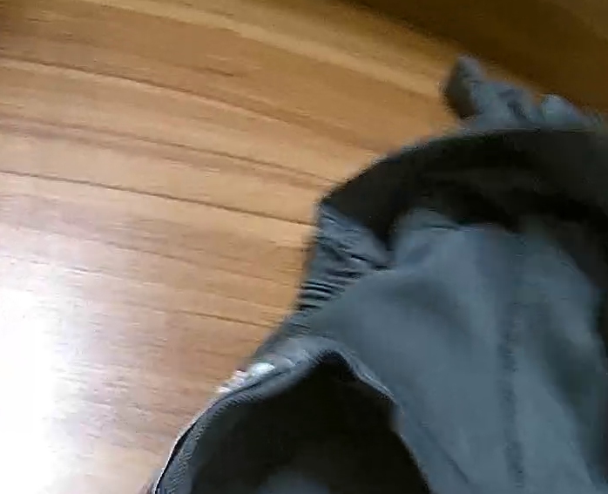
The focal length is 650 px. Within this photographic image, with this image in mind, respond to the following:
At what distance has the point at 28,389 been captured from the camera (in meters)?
0.189

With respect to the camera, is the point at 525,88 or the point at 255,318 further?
the point at 525,88

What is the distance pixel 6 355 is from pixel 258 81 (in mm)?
215

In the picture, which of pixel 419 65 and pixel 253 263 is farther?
pixel 419 65

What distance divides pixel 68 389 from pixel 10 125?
5.02 inches

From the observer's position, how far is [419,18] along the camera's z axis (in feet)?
1.655

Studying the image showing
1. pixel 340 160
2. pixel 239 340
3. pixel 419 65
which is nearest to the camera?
pixel 239 340

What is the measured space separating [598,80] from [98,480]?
0.567 m

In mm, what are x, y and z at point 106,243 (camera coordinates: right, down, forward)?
(-74, -2, 239)

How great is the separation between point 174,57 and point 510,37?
1.051 feet

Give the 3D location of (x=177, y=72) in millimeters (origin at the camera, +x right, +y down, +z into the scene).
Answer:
(-61, -91, 328)

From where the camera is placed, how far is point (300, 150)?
32.9 centimetres

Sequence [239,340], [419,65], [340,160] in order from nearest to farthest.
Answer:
[239,340]
[340,160]
[419,65]

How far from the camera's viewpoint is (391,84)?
419mm

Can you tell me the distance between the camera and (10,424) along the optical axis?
180 mm

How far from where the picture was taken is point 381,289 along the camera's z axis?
0.670 ft

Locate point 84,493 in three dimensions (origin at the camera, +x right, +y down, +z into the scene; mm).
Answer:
(-64, 73, 177)

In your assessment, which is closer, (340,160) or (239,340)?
(239,340)

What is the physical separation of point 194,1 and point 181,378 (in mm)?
258

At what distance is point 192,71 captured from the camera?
0.334 meters

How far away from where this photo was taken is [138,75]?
314mm

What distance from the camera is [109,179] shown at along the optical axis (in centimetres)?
26.1

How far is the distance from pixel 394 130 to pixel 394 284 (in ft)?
0.644
